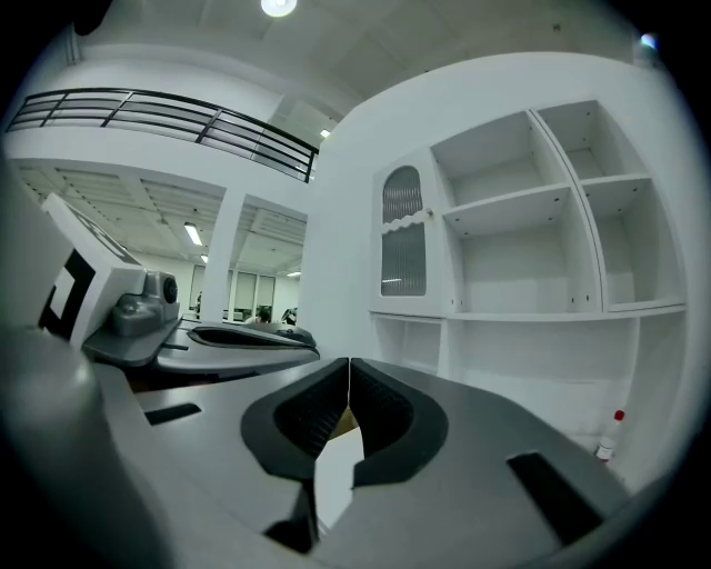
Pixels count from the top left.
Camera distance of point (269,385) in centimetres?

6.7

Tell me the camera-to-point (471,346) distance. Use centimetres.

55.3

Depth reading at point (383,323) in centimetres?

67.0

